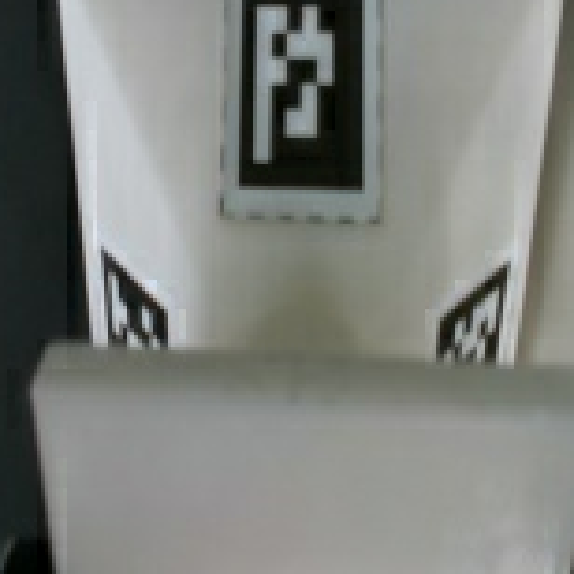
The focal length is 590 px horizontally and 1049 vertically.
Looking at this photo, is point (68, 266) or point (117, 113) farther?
point (68, 266)

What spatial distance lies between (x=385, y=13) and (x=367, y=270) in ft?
0.066

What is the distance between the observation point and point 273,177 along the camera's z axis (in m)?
0.082

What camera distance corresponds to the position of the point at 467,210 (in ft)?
0.278

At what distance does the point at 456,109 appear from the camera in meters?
0.083

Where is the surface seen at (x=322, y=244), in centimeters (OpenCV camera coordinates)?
(0.5, -0.3, 8.2)

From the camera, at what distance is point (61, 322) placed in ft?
0.426

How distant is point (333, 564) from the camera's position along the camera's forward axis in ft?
0.216

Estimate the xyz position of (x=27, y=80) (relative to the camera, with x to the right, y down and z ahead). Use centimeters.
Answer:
(-5.2, -2.3, 11.4)

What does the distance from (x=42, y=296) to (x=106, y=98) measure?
0.056 meters

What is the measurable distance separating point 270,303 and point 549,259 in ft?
0.226

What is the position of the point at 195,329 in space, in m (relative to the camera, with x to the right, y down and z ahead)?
(-0.013, 0.003, 0.084)

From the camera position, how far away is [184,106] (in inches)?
3.19

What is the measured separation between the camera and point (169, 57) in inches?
3.17

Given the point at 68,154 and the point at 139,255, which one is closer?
the point at 139,255

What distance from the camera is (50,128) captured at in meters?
0.118

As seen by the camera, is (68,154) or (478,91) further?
(68,154)

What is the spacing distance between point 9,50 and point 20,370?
1.67 inches

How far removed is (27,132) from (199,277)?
2.19 inches

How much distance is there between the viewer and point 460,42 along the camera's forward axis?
0.271ft
